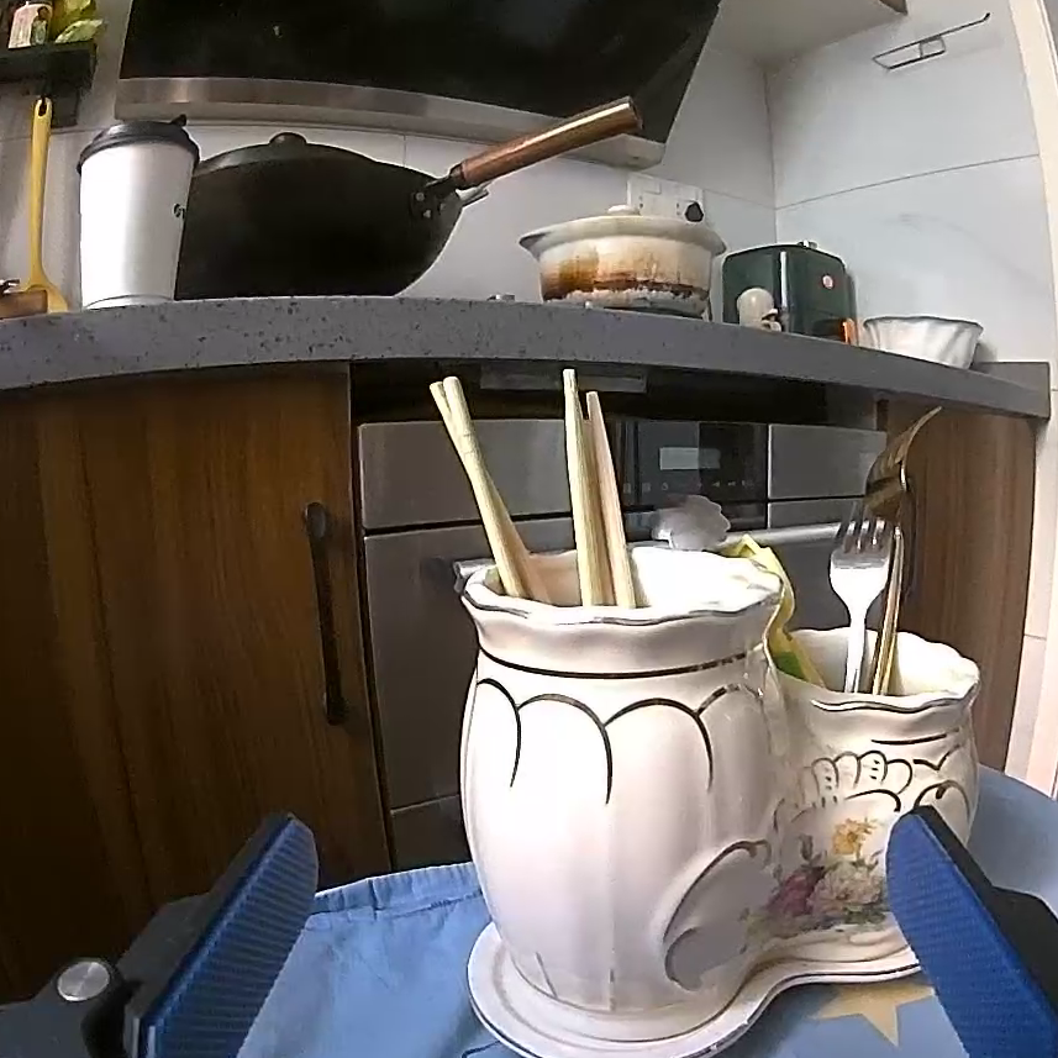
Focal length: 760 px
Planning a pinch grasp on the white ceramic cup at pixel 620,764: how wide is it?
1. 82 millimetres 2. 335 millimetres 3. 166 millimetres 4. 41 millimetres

1

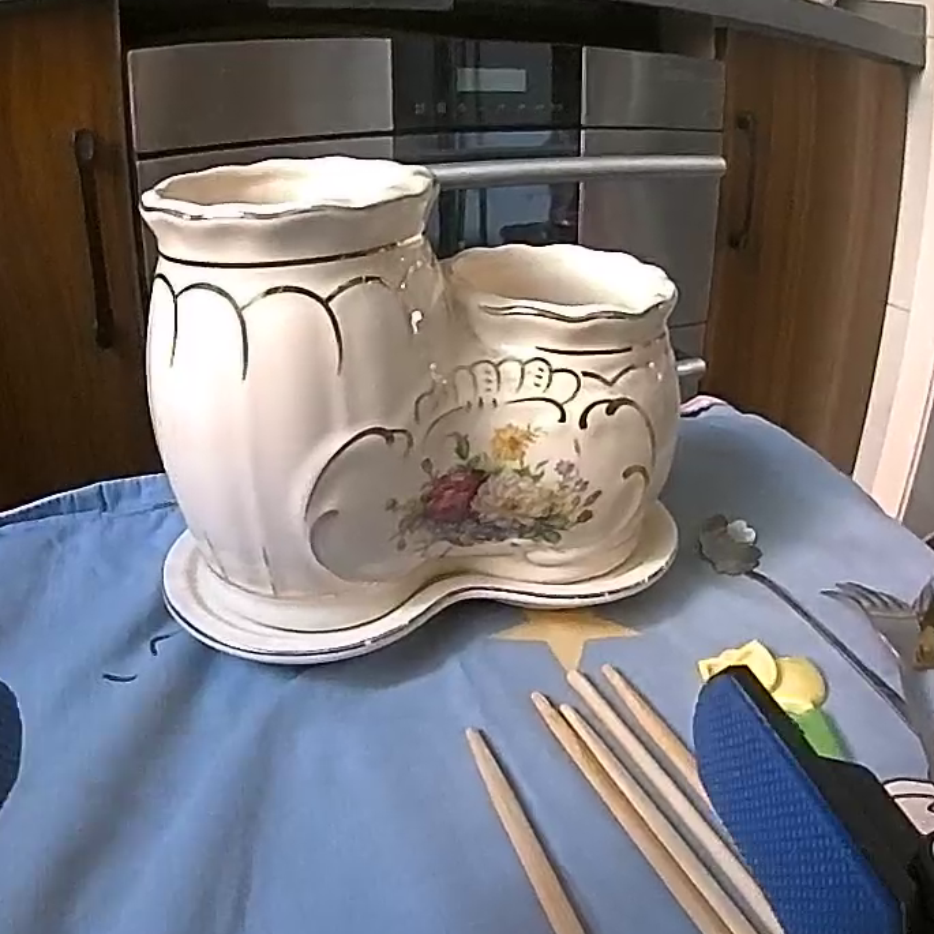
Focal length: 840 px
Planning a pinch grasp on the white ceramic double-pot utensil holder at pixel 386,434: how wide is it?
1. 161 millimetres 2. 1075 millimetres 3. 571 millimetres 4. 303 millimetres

1

